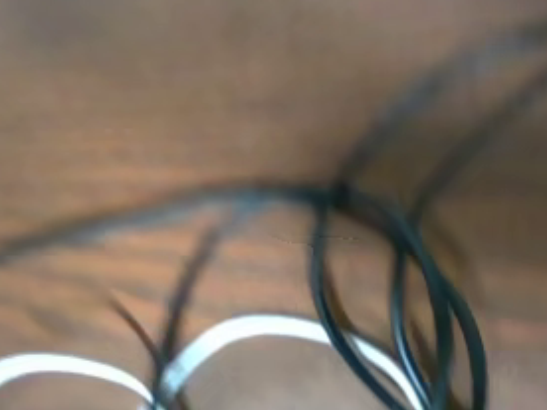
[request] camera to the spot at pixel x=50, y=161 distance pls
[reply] About 28.1 cm.
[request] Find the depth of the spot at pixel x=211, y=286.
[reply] About 25.1 cm.
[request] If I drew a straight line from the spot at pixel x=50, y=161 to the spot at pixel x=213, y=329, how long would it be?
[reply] About 10.8 cm.
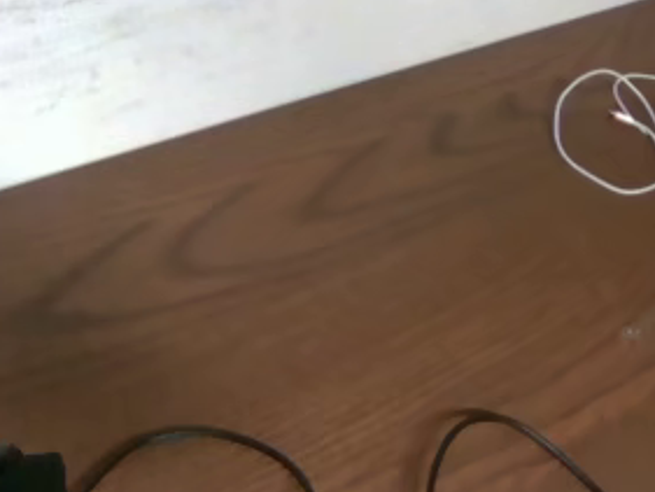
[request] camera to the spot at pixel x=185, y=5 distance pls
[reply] About 50.2 cm.
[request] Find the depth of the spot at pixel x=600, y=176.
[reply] About 64.4 cm.
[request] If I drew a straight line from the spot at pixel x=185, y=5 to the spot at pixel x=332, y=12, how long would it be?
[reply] About 12.6 cm.
